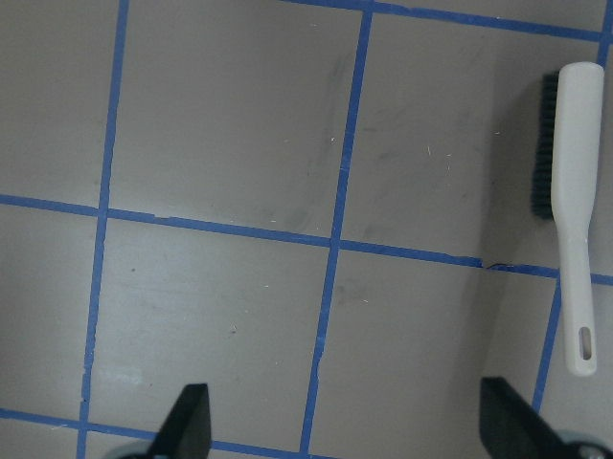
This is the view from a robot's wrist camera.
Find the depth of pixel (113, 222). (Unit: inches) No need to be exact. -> Seen from the camera, pixel (113, 222) lies at a depth of 18 in.
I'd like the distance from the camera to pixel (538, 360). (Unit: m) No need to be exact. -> The z-distance from the camera to pixel (538, 360) is 0.47 m.
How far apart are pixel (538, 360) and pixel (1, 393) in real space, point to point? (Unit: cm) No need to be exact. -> A string stretched from pixel (538, 360) to pixel (1, 393) would measure 58 cm.
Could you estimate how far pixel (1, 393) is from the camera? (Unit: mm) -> The camera is separated from pixel (1, 393) by 486 mm.
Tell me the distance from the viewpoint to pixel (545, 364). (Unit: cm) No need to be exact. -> From where the picture was taken, pixel (545, 364) is about 47 cm away.
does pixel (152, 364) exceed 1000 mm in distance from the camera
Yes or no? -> No
